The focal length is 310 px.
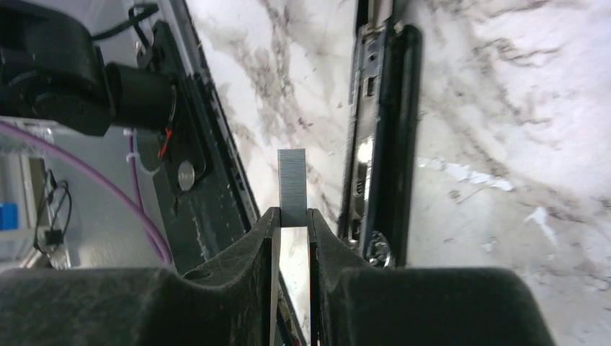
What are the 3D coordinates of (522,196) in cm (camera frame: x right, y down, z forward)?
(10.5, 1.1, 15.1)

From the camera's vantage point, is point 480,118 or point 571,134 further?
point 480,118

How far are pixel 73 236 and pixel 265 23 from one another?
1.850ft

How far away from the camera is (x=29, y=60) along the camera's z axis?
0.705ft

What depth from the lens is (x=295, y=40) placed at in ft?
0.788

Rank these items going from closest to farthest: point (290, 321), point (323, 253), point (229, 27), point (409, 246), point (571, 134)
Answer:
point (323, 253), point (571, 134), point (409, 246), point (290, 321), point (229, 27)

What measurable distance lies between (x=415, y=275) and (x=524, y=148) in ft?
0.498

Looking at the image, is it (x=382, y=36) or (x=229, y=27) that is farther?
(x=229, y=27)

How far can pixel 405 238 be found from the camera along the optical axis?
18.6 cm

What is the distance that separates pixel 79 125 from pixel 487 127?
309 mm

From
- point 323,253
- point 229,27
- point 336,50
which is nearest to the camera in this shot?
point 323,253

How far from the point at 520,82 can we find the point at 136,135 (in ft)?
1.351

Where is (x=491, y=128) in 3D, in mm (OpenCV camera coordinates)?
(95, -24, 159)

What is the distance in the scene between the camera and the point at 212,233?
12.12 inches

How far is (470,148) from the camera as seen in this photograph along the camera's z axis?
0.165m

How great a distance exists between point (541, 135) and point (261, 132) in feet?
0.625

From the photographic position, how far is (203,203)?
0.315 m

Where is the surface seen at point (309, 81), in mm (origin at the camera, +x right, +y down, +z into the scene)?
(2, -70, 232)

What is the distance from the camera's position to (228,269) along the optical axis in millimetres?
76

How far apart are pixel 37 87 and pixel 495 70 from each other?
0.303 m

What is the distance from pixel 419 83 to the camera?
181 mm

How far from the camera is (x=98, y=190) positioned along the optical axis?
0.497 m
